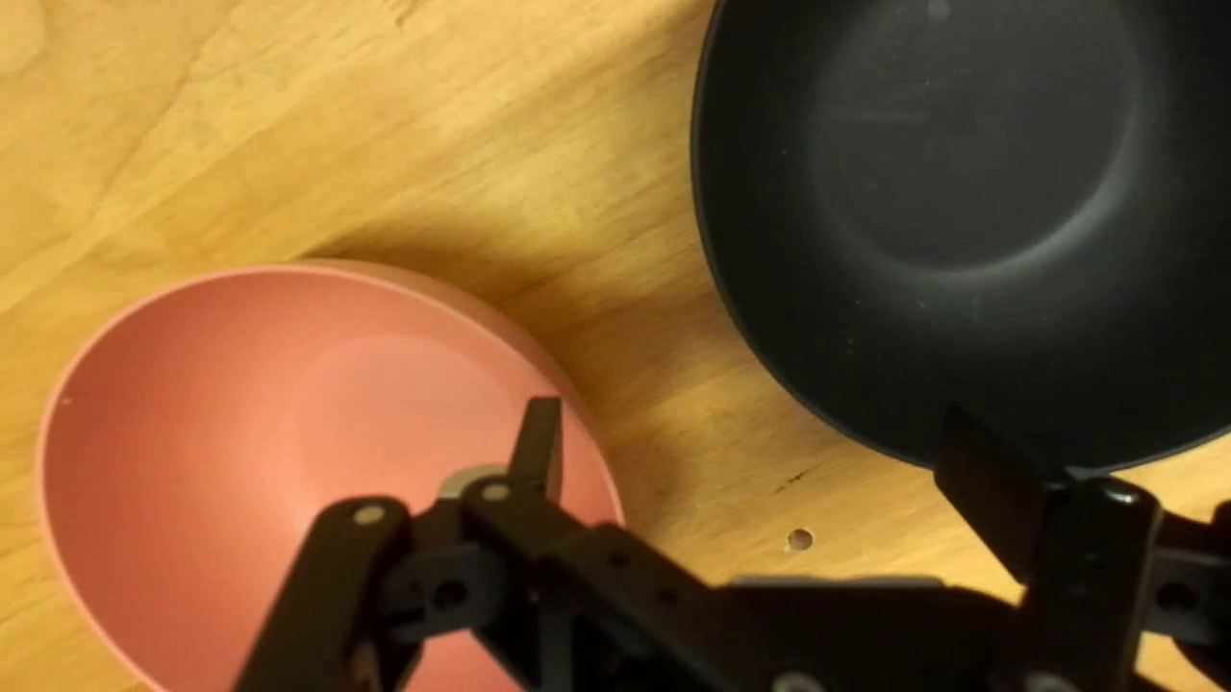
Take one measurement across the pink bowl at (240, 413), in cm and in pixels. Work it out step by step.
Physical size: about 16.3 cm
Edge pixels: (52, 551), (538, 347)
Size in pixels = sqrt((538 - 52)^2 + (551 - 347)^2) = 527 px
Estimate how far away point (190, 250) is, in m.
0.244
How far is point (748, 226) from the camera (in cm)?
19.3
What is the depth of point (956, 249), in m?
0.228
